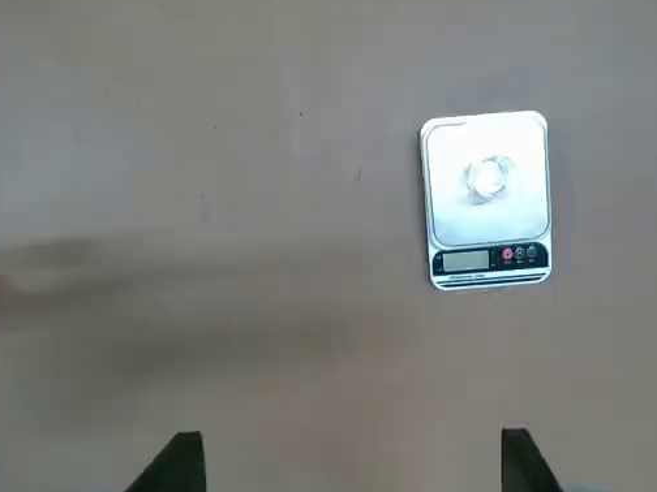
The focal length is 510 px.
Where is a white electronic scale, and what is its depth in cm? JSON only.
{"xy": [488, 262], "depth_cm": 60.8}
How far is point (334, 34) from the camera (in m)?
0.58
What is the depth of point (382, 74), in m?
0.59
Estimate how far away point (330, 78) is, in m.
0.59
